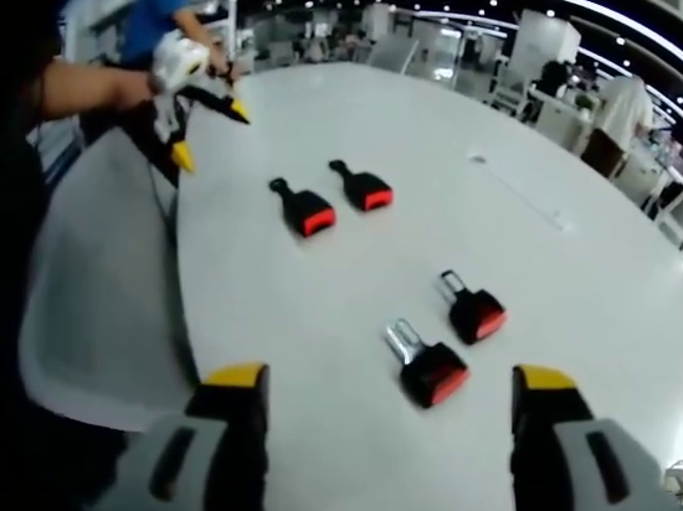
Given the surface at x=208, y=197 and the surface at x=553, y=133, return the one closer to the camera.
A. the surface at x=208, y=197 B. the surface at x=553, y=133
A
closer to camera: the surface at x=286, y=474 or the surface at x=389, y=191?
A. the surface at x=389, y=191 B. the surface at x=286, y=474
B
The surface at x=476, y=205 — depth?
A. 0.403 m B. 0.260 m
A
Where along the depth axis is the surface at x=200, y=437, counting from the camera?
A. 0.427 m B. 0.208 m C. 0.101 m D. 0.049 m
D
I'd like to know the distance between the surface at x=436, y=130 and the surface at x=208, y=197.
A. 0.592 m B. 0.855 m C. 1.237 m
A
